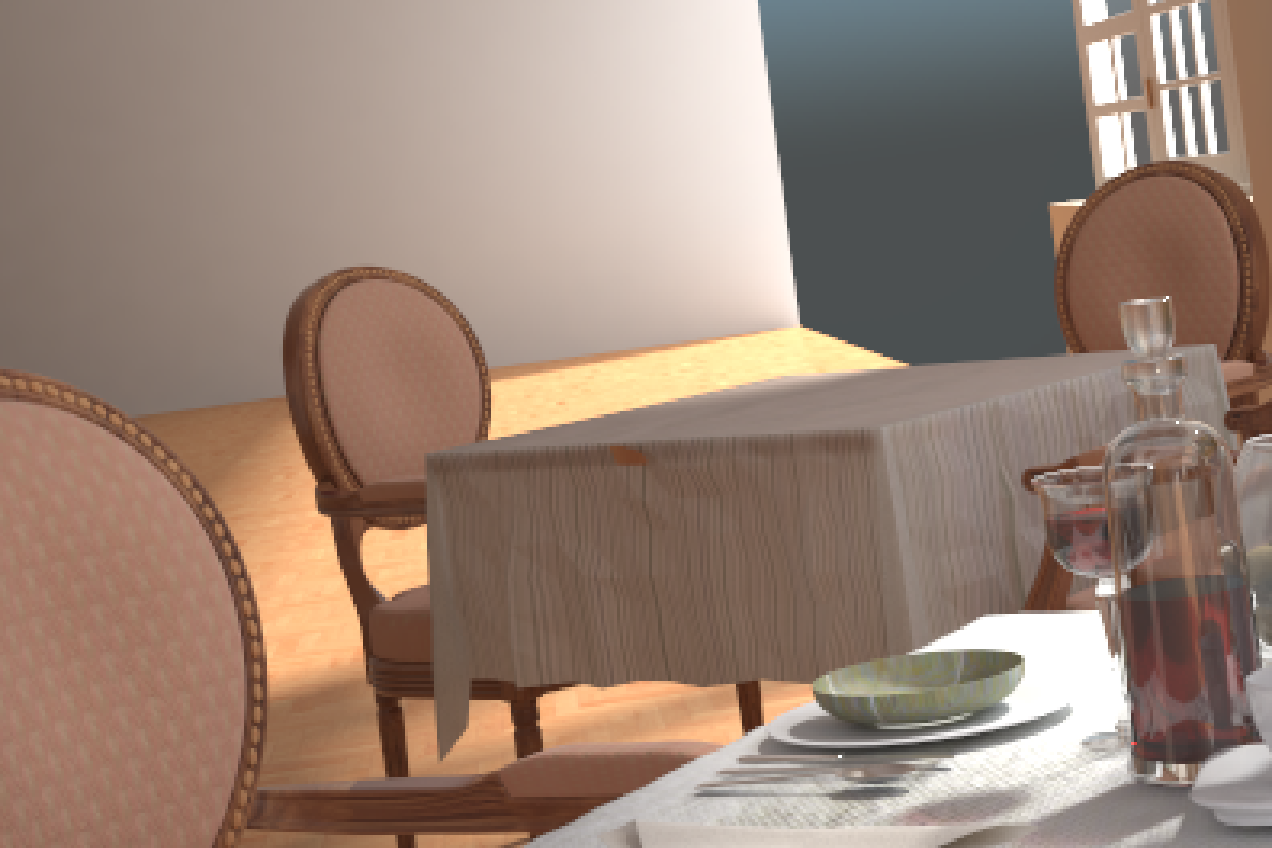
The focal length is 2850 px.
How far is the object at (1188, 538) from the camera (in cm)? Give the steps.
Endpoints: (1145, 298), (1192, 780)
Physical span ~ 22.8 cm
Span in the image = sqrt((1192 - 1145)**2 + (780 - 298)**2) = 484 px
Distance from the camera = focal length * physical span / span in the image = 2850 * 22.8 / 484 = 134.3 cm
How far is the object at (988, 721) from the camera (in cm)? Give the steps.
Endpoints: (767, 735), (1065, 715)
Physical span ~ 16.2 cm
Span in the image = sqrt((1065 - 767)**2 + (735 - 715)**2) = 299 px
Distance from the camera = focal length * physical span / span in the image = 2850 * 16.2 / 299 = 154.4 cm
